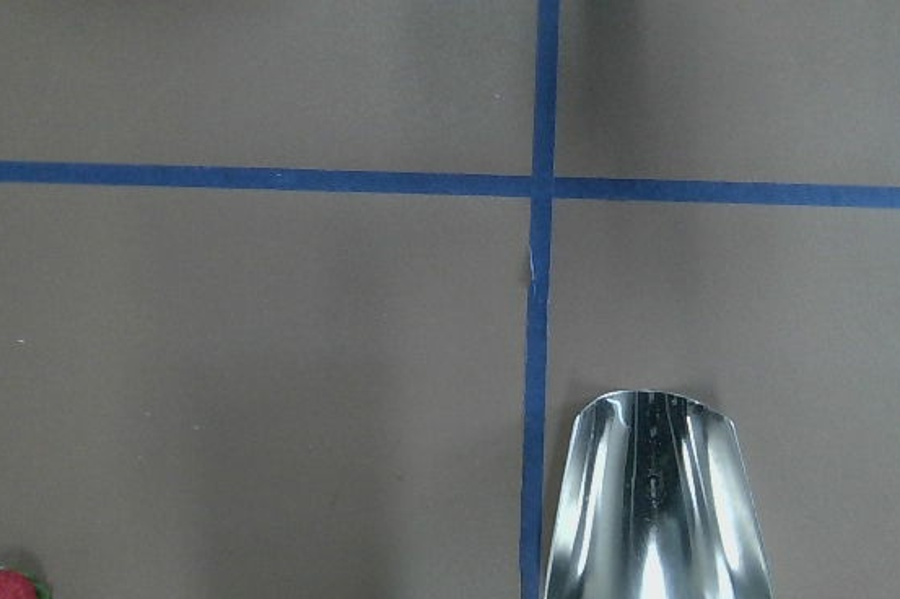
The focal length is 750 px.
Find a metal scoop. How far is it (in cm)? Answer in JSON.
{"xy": [658, 570], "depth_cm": 33.9}
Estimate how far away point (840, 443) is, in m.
0.354
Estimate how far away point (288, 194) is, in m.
0.353
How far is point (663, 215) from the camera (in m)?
0.354
